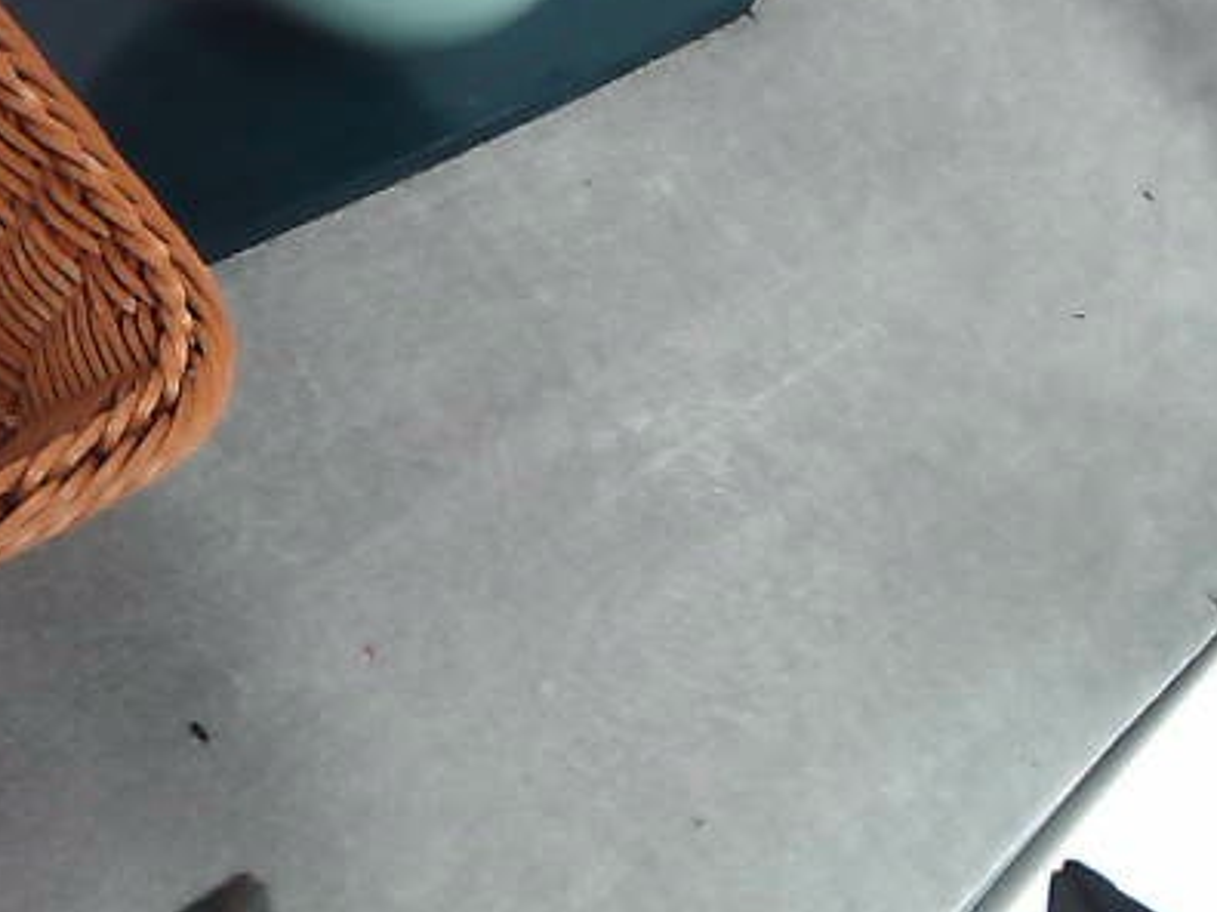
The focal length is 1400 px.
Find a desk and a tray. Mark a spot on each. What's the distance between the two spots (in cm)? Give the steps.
Desk: pixel (673, 537), depth ≈ 37.9 cm
Tray: pixel (269, 112), depth ≈ 36.9 cm
Difference in the image plane ≈ 15.4 cm
Depth difference = 37.9 - 36.9 = 1.0 cm
Total distance = √(difference in the image plane² + depth difference²) = √(15.4² + 1.0²) = 15.4 cm
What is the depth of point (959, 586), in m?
0.414
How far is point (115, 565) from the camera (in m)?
0.315
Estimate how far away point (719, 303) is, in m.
0.415
